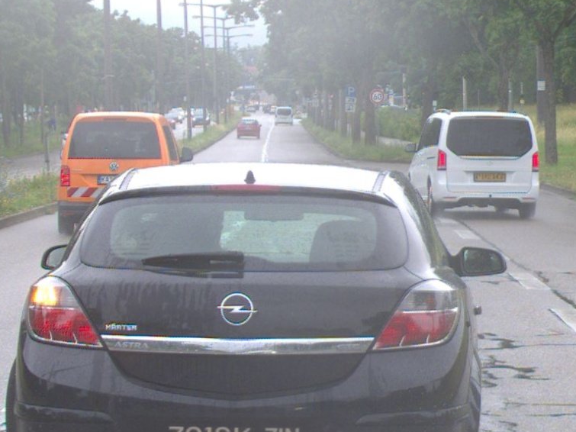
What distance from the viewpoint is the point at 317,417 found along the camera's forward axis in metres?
8.35

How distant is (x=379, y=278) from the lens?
842 cm

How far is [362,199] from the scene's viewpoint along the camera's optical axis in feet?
27.9

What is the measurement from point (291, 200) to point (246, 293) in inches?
21.5

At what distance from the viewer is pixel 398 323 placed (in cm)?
840

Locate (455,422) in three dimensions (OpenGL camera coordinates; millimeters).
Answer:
(534, -650, -8292)

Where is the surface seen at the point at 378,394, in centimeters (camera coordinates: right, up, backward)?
(30, -58, -851)

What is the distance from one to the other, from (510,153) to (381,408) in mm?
36683

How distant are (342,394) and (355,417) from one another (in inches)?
3.5

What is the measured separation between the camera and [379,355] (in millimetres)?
8357

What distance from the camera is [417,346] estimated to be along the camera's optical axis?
8.48 meters

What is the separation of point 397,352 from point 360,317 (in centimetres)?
19

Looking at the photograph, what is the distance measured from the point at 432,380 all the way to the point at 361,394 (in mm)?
234

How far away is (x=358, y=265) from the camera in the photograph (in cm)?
840

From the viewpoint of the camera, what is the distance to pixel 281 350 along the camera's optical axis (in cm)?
835

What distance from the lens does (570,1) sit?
238 ft

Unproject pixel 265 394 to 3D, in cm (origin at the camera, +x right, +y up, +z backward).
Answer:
(-7, -56, -831)
